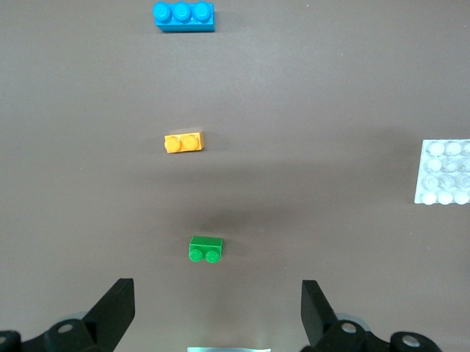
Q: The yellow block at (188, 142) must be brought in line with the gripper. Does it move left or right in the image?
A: right
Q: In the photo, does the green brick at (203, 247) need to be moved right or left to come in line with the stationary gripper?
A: right
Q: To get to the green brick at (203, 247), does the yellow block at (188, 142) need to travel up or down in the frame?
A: down
